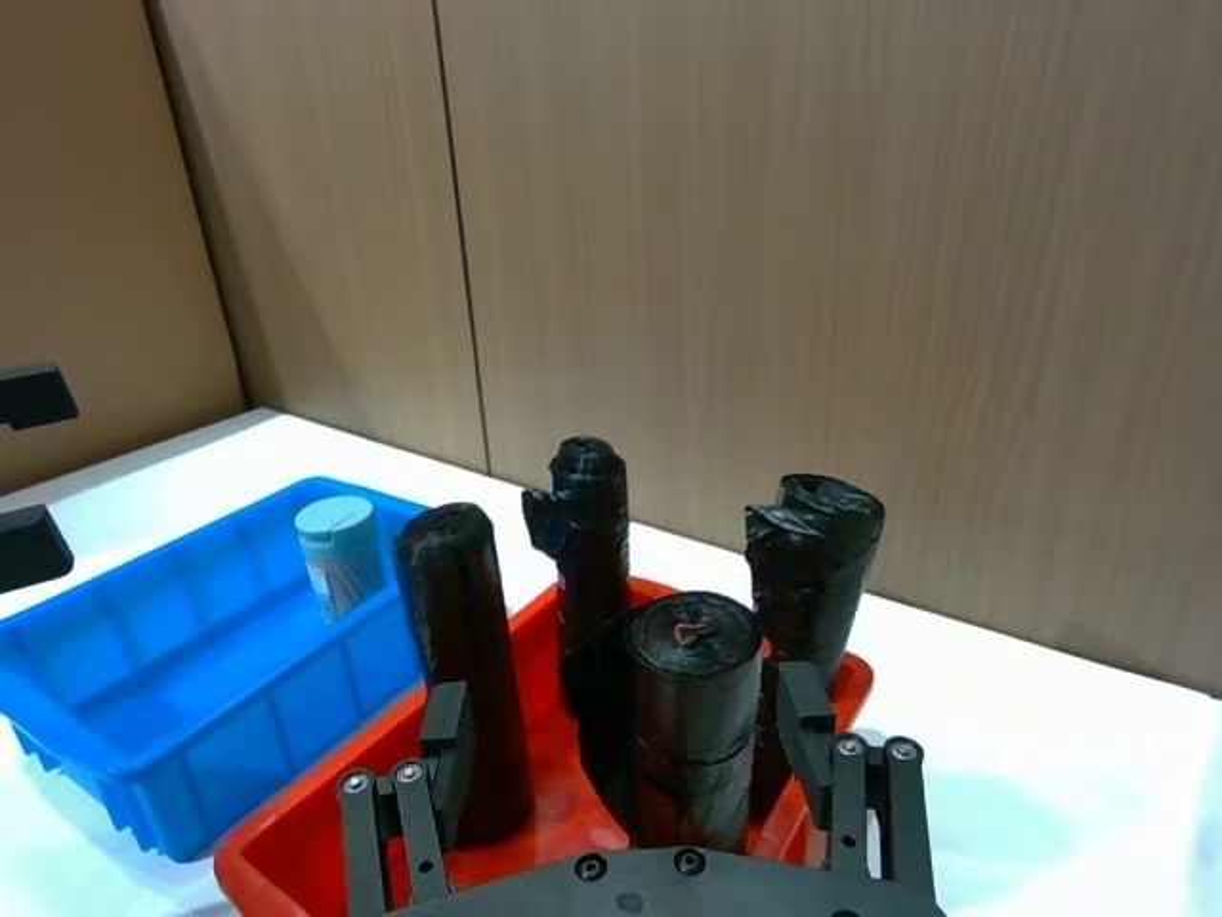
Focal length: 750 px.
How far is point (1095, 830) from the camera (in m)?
0.357
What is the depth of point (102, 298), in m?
0.787
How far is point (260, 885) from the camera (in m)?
0.265
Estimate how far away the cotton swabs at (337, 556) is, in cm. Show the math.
Physical span ≈ 4.7 cm
Edge pixels: (307, 565), (381, 543)
Apparent span = sqrt((381 - 307)^2 + (565 - 543)^2) = 77 px
Depth = focal length * physical span / apparent span = 750 * 4.7 / 77 = 45.8 cm
